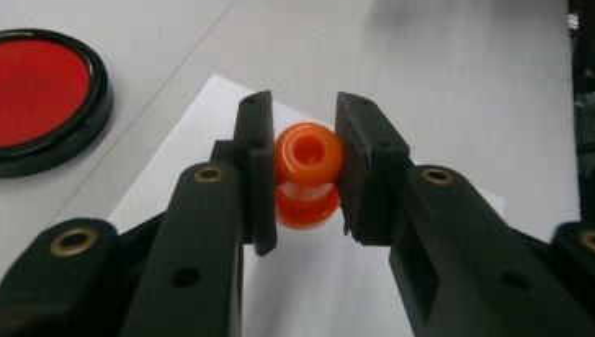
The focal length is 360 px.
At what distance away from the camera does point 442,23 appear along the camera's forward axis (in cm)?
22.2

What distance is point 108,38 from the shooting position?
0.171 meters

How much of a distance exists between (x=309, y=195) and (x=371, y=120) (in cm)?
2.7

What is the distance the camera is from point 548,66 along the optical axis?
219 mm

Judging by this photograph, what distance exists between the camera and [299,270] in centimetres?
13.4

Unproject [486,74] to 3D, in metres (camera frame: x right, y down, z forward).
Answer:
(0.108, -0.054, 0.206)

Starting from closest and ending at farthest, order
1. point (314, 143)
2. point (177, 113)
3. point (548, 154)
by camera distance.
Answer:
point (314, 143) → point (177, 113) → point (548, 154)

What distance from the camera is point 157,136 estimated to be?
149 millimetres

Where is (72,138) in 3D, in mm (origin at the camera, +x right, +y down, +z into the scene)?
(-86, -12, 131)

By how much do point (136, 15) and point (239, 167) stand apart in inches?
5.89

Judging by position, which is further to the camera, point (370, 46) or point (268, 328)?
point (370, 46)

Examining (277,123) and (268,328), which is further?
(277,123)

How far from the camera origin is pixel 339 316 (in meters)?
0.129

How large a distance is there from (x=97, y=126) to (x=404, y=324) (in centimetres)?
14.2

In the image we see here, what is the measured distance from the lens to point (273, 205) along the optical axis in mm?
81

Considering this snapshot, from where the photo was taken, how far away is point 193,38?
0.591 feet

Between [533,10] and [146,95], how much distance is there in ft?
0.848
